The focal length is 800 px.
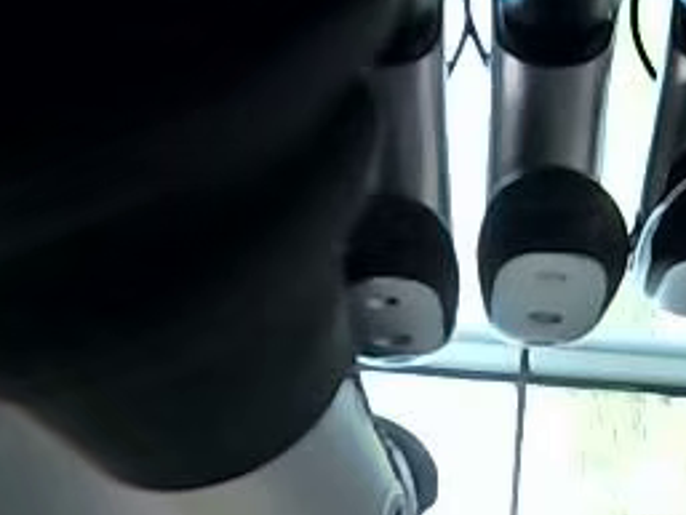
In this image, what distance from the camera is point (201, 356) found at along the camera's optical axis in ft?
0.234

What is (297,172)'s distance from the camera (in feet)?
0.219

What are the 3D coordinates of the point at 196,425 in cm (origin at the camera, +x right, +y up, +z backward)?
(-1.4, -1.6, -7.7)

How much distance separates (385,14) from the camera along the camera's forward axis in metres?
0.067

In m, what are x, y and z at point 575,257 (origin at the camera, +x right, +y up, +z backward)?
(0.032, 0.000, -0.110)

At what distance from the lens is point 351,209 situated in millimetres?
75

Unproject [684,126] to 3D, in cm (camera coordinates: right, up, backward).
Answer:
(4.8, 1.9, -11.3)

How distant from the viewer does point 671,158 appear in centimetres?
11.7

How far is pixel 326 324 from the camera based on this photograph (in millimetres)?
78

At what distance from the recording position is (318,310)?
7.6 cm

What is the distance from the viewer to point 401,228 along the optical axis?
0.430 feet

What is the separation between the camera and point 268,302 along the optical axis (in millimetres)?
70
